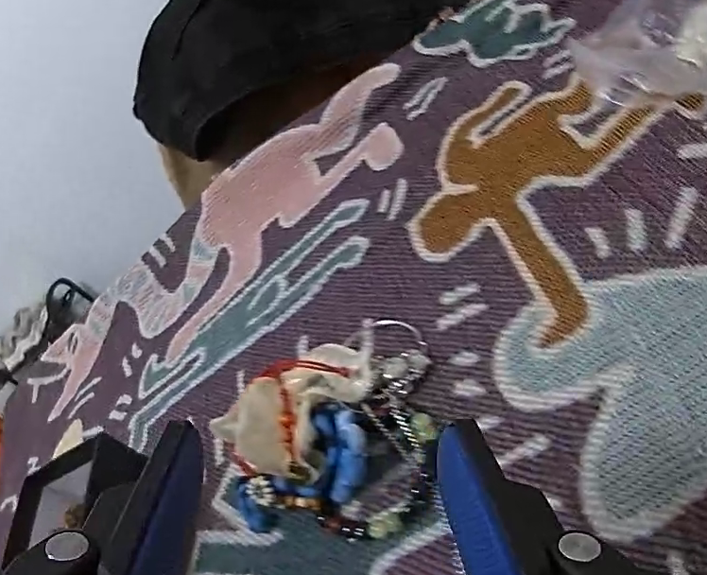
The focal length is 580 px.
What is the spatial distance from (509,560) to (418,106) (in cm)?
37.9

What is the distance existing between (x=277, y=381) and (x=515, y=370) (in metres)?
0.104

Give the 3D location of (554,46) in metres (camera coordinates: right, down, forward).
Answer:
(0.135, -0.158, 0.347)

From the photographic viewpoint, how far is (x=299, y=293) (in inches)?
14.39

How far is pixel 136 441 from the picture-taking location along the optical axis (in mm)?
388

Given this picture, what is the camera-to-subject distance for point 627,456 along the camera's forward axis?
7.04 inches

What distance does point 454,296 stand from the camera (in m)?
0.279

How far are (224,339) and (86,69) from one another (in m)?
1.490

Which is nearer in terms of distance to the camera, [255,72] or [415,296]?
[415,296]

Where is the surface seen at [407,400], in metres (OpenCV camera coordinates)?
(0.025, 0.051, 0.259)

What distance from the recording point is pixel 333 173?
0.436 meters

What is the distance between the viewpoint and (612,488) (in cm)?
17.6

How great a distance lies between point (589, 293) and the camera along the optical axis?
0.752 feet

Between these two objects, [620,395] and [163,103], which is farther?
[163,103]

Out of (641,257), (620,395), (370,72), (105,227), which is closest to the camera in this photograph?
(620,395)

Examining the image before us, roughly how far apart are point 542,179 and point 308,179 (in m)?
0.214

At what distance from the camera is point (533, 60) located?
1.155ft

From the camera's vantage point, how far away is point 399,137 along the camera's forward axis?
402mm

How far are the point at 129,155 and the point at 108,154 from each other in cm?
6.8

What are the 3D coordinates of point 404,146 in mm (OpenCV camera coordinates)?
(36, -97, 394)

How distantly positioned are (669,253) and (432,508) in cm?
13.9

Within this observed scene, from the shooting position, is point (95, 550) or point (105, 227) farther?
point (105, 227)

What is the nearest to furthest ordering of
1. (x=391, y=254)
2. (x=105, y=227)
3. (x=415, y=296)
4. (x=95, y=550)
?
(x=95, y=550), (x=415, y=296), (x=391, y=254), (x=105, y=227)
